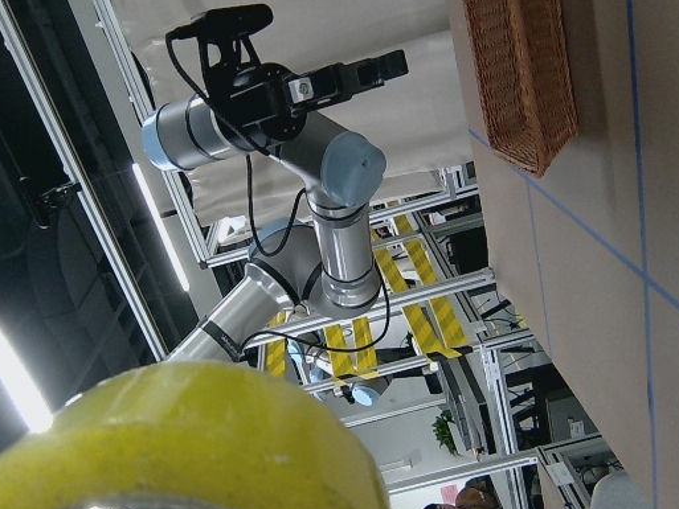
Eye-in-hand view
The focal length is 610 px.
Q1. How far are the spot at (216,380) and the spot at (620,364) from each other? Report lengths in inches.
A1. ~34.7 in

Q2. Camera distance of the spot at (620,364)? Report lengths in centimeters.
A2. ~88.0 cm

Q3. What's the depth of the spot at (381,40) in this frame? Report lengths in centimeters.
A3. ~189.3 cm

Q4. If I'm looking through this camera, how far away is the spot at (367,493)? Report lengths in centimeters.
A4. ~11.9 cm

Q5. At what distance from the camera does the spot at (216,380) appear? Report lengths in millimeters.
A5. ~119 mm

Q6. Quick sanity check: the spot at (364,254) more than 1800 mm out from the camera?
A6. no

